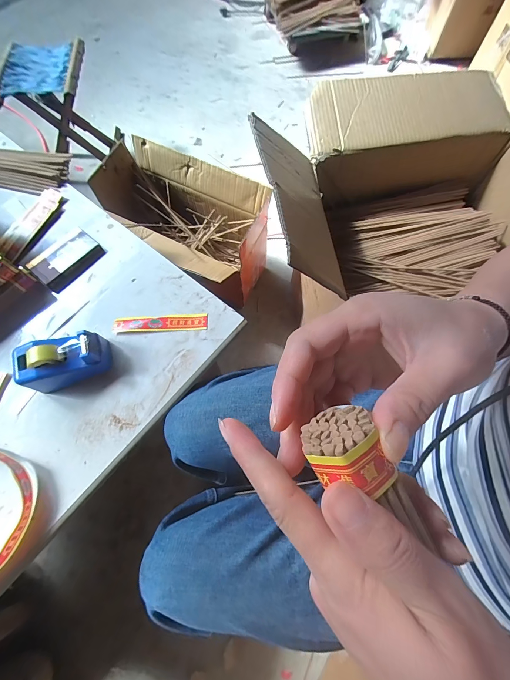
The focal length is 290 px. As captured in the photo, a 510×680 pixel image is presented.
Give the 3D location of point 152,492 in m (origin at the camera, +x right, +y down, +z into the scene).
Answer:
(-0.258, 0.383, 0.742)

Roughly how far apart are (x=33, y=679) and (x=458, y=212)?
1310 millimetres

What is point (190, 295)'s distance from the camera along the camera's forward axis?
446 mm

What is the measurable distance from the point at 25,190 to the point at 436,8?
5.984ft

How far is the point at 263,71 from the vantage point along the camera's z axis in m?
1.322

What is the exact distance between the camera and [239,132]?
1192mm

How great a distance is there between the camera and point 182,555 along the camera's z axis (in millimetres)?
318

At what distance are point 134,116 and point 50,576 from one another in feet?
5.193

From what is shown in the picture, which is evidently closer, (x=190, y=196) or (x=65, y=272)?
(x=65, y=272)

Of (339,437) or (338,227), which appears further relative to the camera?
(338,227)

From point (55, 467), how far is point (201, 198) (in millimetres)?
712

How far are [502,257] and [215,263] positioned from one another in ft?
1.843

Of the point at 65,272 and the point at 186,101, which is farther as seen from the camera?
the point at 186,101

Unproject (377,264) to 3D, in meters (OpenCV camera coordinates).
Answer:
(0.254, -0.156, 0.611)

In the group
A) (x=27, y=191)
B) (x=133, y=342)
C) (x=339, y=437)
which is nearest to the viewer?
(x=339, y=437)

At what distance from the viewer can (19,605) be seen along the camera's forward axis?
640 mm

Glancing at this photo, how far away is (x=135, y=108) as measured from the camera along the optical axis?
126.6 cm

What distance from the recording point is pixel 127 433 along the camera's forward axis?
378 mm

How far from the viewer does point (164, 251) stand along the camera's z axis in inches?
28.34

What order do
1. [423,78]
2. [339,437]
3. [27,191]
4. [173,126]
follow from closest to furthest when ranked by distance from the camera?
1. [339,437]
2. [27,191]
3. [423,78]
4. [173,126]

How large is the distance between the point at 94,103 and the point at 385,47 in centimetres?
136.7

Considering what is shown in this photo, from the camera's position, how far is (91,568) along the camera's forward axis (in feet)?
2.252

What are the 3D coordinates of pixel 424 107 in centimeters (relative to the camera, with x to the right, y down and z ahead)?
(33.4, -45.8, 58.1)
